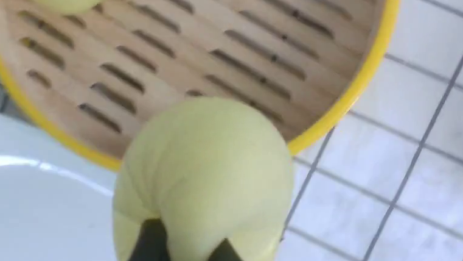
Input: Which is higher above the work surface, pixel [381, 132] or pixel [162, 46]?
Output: pixel [162, 46]
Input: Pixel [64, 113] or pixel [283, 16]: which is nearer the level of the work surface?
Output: pixel [283, 16]
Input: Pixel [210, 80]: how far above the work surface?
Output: 32 mm
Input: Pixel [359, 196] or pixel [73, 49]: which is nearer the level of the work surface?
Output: pixel [359, 196]
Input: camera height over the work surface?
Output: 338 mm
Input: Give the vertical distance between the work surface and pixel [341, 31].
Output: 40 mm
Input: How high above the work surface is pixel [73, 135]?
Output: 57 mm
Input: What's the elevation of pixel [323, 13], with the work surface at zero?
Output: 35 mm
